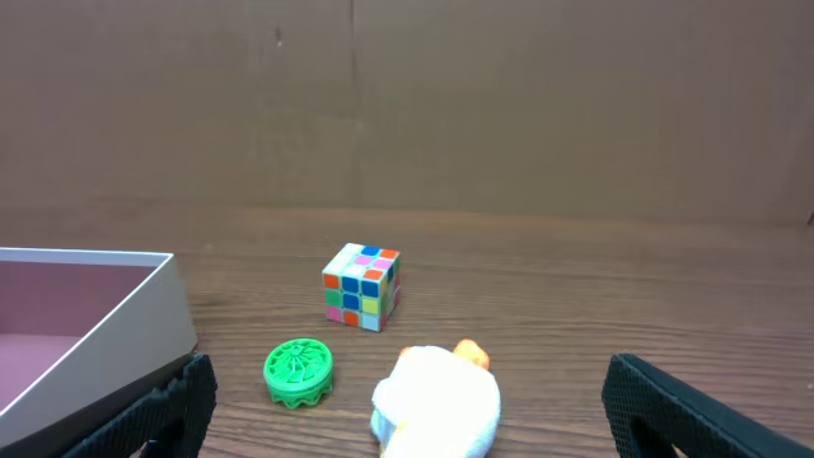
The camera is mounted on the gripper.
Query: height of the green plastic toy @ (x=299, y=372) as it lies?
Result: It's 24 mm tall.
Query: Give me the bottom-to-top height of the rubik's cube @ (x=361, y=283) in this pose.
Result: Its top is 57 mm up.
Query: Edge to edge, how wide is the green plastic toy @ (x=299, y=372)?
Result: Best guess: 52 mm.
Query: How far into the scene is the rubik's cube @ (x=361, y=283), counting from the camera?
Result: Depth: 367 mm.
